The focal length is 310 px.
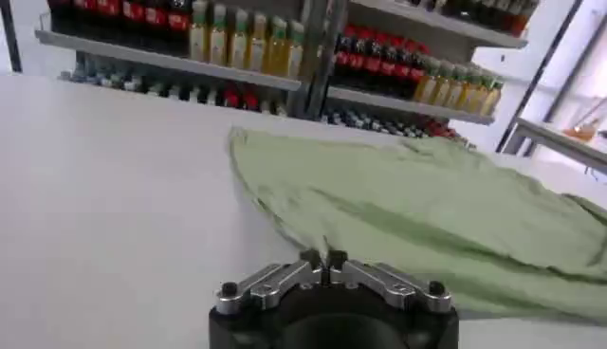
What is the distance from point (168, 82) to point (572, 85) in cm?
276.1

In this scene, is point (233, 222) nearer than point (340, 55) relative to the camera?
Yes

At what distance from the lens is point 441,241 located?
1.100ft

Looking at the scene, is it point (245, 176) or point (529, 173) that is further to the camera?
point (529, 173)

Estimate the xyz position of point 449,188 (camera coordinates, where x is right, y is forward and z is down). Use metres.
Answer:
(0.217, 0.469, 0.014)

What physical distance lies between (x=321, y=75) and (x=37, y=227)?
1.047m

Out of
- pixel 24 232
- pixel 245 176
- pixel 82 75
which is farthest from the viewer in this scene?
pixel 82 75

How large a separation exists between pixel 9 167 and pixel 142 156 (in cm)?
10.8

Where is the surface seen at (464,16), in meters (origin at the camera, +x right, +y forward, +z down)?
(0.687, 1.336, -0.697)

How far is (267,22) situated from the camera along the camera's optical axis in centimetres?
119.4

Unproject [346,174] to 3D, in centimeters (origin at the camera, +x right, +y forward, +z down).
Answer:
(5.7, 42.5, -0.6)

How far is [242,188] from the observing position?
336mm

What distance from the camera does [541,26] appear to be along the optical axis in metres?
1.989

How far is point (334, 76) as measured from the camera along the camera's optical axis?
1.290 m

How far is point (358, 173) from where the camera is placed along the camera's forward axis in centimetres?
43.8

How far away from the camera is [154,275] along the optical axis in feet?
0.693

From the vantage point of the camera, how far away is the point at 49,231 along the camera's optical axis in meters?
0.222

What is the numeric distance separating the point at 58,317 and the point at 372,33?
4.482 ft

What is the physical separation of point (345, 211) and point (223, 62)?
1.007 m

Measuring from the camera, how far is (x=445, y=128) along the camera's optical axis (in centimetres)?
162.6

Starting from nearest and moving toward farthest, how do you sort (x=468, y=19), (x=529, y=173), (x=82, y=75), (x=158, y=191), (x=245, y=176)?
(x=158, y=191) < (x=245, y=176) < (x=529, y=173) < (x=82, y=75) < (x=468, y=19)

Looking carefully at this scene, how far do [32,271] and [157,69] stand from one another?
1.323 meters

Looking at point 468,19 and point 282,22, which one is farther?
point 468,19
